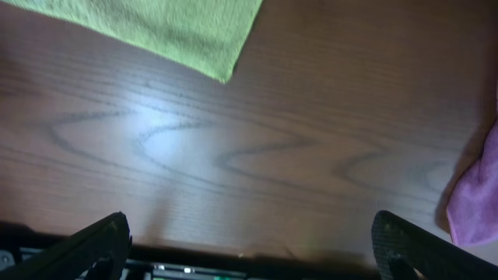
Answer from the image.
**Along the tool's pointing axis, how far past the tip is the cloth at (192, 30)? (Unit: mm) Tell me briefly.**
176 mm or so.

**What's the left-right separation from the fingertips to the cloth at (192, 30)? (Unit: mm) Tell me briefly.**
I'd say 50 mm left.

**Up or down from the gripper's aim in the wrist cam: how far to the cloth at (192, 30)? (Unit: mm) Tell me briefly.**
Roughly 66 mm up.

